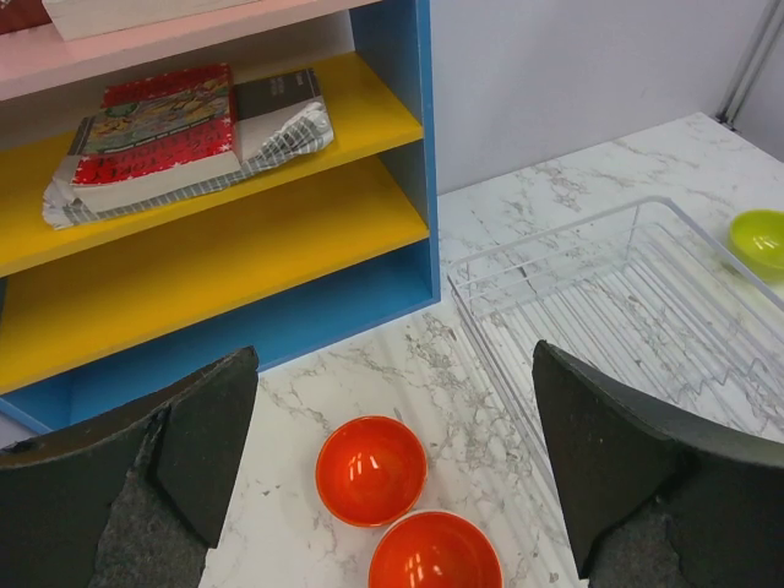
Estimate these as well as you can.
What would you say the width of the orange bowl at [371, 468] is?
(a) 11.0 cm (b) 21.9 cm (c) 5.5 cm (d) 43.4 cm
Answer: (a) 11.0 cm
